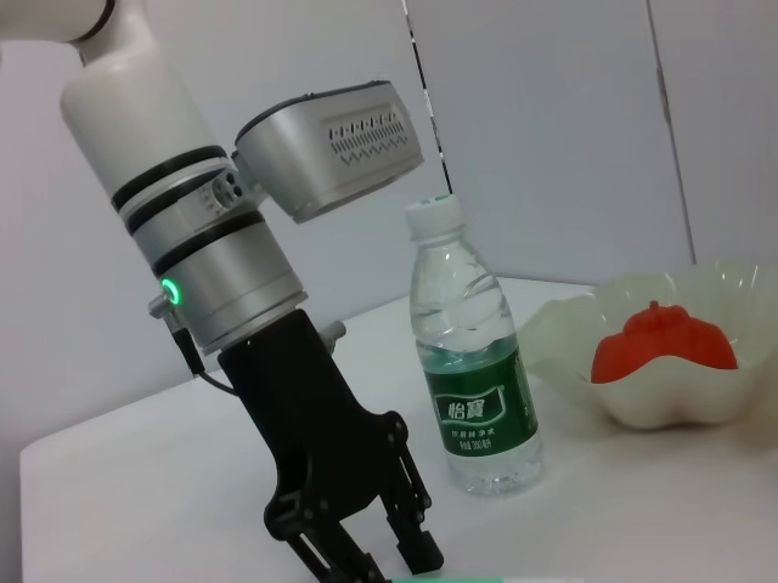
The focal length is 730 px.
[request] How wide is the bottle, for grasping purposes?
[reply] ~58 mm
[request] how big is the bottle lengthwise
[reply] ~177 mm
